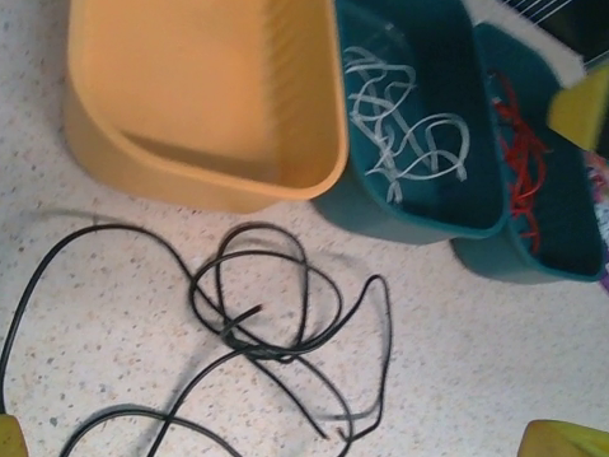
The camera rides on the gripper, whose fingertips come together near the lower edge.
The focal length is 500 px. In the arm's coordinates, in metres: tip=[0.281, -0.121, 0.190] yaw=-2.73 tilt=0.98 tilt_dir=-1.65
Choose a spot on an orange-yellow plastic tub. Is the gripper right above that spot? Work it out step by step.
Orange-yellow plastic tub: pixel (205, 101)
Where the gripper would land: (56, 440)
Offset right in the image: about 0.062 m
Offset up in the image: about 0.214 m
Image right, in the arm's axes = (cos(yaw), sin(yaw)) = (cos(-2.73), sin(-2.73)) = (-0.916, -0.400)
Image up, in the arm's axes = (-sin(yaw), cos(yaw)) = (0.400, -0.916)
Move = offset right * image right + offset up * image up = 0.062 * (-0.916, -0.400) + 0.214 * (0.400, -0.916) = (0.029, -0.221) m
Goal = tip + move = (0.281, -0.121) + (0.029, -0.221) = (0.310, -0.342) m
Length of the move = sqrt(0.029^2 + (-0.221)^2) = 0.223 m
Lined up (within 0.02 m)? 0.223 >= 0.02, so no
